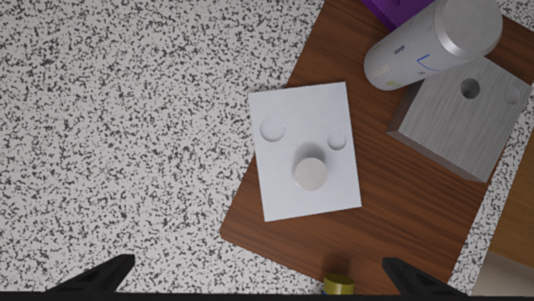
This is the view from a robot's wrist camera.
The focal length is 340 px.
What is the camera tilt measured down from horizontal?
Roughly 84°.
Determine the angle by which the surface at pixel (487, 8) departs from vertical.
Roughly 90°.
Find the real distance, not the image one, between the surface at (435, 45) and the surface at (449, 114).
Roughly 0.127m.
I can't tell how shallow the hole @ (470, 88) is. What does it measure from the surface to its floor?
Roughly 0.023m.
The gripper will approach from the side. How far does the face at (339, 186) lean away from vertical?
Roughly 90°.
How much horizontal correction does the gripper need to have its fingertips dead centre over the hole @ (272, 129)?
Roughly 0.071m.
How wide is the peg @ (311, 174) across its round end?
Roughly 0.032m.
